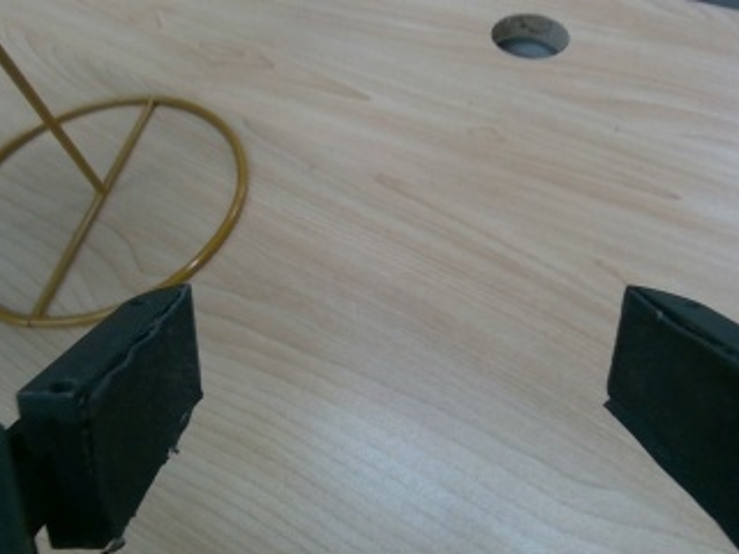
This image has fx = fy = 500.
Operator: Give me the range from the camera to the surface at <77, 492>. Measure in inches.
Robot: 2.5
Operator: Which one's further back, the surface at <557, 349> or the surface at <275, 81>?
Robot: surface at <275, 81>
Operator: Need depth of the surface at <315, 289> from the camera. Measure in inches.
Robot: 9.1
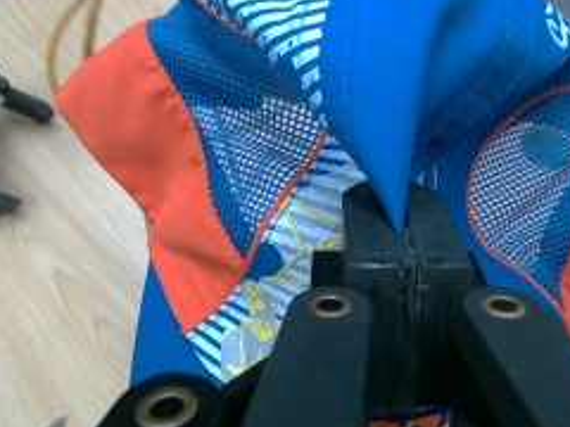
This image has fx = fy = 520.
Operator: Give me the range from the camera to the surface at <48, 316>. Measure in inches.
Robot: 16.0
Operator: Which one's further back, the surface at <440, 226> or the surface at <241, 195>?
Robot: surface at <241, 195>
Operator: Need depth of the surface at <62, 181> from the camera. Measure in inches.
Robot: 18.5
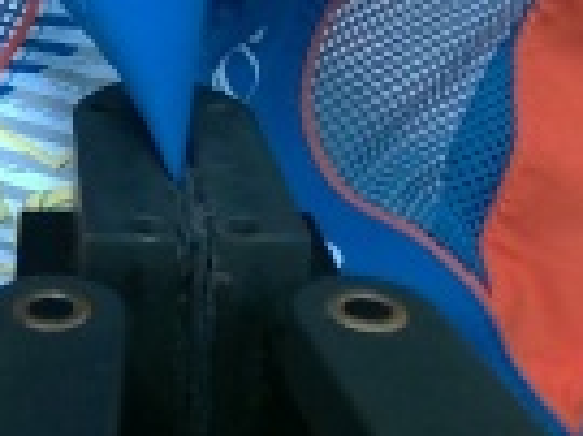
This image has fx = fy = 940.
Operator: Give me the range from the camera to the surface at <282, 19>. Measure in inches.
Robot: 5.1
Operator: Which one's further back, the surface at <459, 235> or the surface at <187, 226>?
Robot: surface at <459, 235>
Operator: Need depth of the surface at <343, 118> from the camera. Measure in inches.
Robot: 5.4
